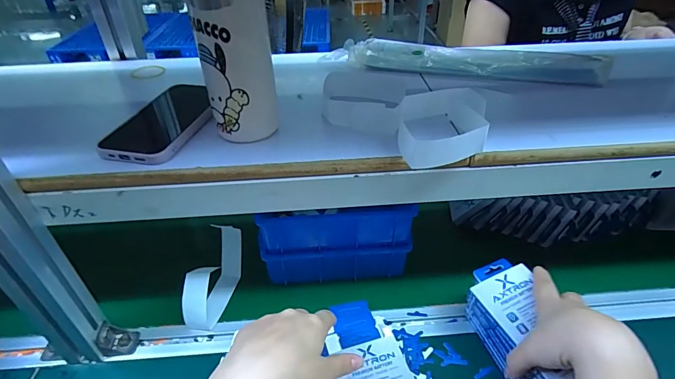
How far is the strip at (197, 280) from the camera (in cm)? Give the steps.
Opposite edges: (238, 228), (188, 327)
Physical size ≈ 14.6 cm
Size in the image = √((238 − 188)² + (327 − 228)²) = 111 px
Focal length ≈ 390 px
Depth = focal length × physical size / size in the image = 390 × 14.6 / 111 = 51.3 cm
